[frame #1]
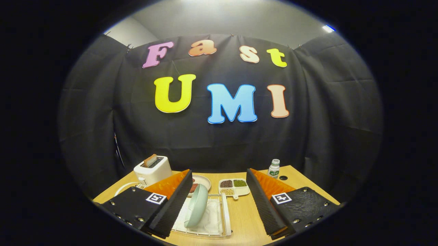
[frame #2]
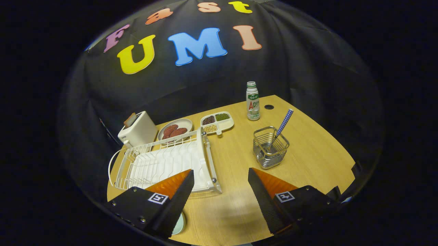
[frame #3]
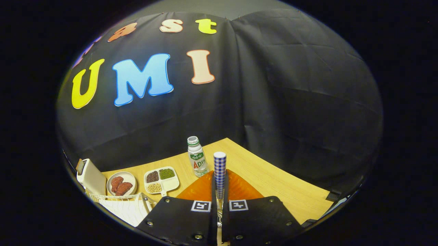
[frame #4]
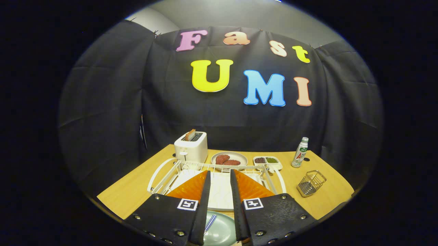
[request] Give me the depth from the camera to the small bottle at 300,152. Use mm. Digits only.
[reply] 486
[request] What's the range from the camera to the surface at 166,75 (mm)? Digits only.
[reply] 742
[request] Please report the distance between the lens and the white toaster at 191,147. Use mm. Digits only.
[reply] 459
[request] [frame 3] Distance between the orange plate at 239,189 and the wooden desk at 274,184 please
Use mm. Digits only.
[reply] 338
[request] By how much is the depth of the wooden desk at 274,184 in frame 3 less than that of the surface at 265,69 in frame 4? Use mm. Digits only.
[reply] 426
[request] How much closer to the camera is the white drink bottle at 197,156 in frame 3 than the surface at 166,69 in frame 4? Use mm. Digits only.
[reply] 369
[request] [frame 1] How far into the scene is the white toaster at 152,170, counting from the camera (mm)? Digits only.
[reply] 400
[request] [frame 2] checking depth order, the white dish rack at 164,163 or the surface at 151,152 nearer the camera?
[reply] white dish rack at 164,163
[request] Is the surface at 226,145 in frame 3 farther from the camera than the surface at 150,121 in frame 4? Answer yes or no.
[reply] No
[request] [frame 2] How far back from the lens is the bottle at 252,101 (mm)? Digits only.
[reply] 448
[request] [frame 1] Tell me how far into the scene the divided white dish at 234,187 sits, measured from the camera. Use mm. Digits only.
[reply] 503
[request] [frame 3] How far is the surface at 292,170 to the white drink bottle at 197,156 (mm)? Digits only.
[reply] 785
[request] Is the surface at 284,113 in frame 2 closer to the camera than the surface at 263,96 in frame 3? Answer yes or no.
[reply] Yes
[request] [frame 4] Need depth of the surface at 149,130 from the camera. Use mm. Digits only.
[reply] 833
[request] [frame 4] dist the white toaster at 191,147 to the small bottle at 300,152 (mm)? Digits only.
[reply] 556
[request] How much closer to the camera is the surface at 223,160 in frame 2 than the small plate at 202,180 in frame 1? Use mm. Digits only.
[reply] 205
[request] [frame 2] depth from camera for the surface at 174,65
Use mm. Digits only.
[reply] 572
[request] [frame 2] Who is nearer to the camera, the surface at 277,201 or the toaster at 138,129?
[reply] surface at 277,201
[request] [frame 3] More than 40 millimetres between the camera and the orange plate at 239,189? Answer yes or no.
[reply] Yes
